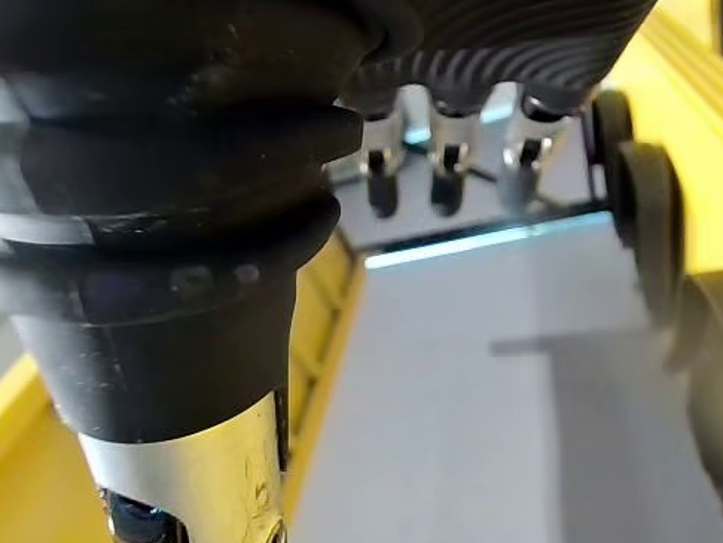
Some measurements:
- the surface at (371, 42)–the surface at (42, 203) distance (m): 0.046
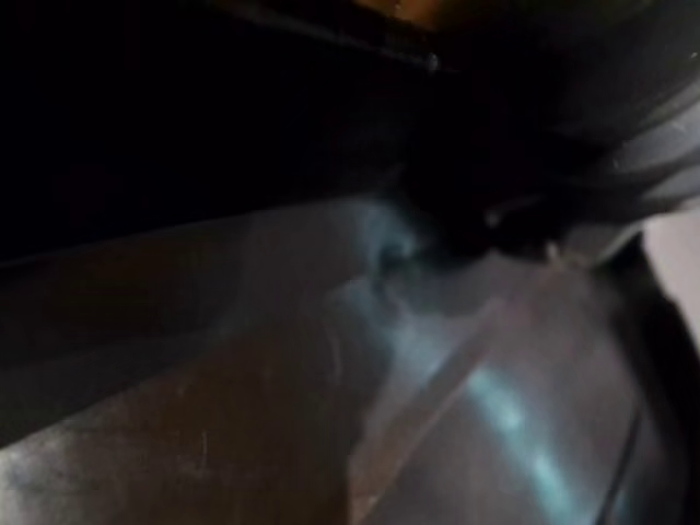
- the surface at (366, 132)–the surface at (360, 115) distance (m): 0.004
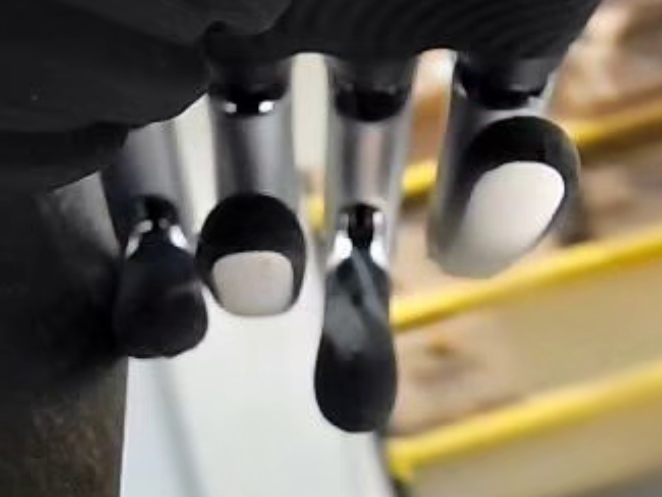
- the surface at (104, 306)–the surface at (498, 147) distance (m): 0.072
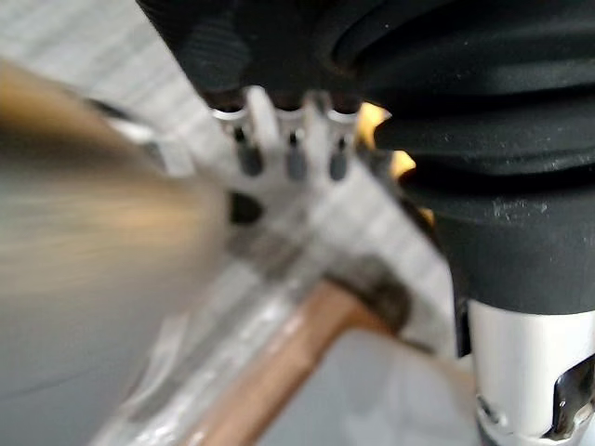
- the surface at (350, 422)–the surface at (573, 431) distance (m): 0.222
